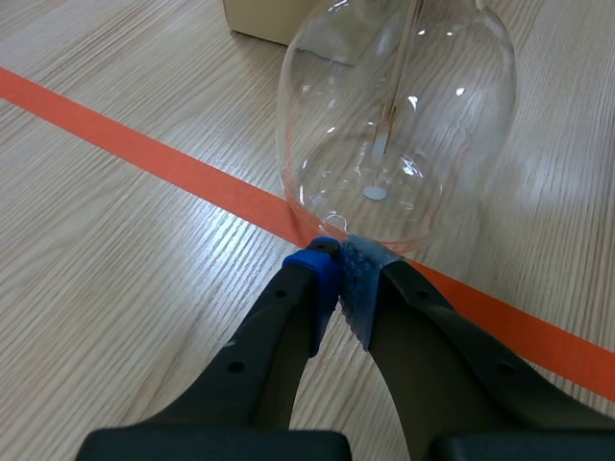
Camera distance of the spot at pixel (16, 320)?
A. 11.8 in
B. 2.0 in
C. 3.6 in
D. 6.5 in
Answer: D. 6.5 in
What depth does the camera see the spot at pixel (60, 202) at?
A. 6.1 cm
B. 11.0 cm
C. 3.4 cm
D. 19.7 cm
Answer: D. 19.7 cm
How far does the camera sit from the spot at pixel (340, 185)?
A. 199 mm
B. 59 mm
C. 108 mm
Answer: A. 199 mm
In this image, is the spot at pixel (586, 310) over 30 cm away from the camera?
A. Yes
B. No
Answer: B. No
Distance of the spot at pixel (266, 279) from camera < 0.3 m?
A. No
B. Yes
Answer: B. Yes
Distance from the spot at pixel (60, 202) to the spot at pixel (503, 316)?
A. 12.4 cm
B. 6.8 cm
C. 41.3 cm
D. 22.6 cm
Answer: D. 22.6 cm
